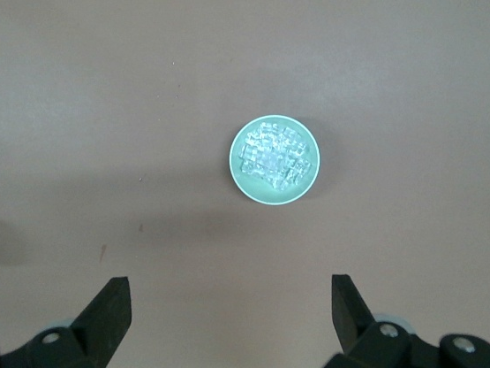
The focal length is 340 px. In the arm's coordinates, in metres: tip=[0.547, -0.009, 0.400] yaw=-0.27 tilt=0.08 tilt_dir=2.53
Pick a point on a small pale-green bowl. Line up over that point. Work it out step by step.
Small pale-green bowl: at (256, 188)
Going straight down, the gripper lands at: (263, 173)
Error right in the picture: about -0.011 m
Error up in the picture: about -0.024 m
Picture right, in the arm's axes = (cos(yaw), sin(yaw)) = (cos(-0.27), sin(-0.27)) = (0.964, -0.267)
Picture up, in the arm's axes = (-sin(yaw), cos(yaw)) = (0.267, 0.964)
Move = error right * picture right + error up * picture up = -0.011 * (0.964, -0.267) + (-0.024) * (0.267, 0.964) = (-0.017, -0.020) m
Goal = tip + move = (0.547, -0.009) + (-0.017, -0.020) = (0.530, -0.029) m
Length of the move = sqrt((-0.017)^2 + (-0.020)^2) = 0.026 m
Lined up already (within 0.02 m)? 0.026 >= 0.02, so no
